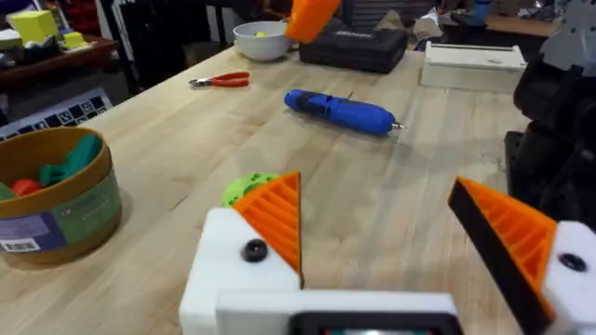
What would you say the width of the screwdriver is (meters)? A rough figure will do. 0.04 m.
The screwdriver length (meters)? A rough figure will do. 0.22 m.
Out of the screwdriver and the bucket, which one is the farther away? The screwdriver.
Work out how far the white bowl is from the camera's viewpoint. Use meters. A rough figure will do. 0.82 m.
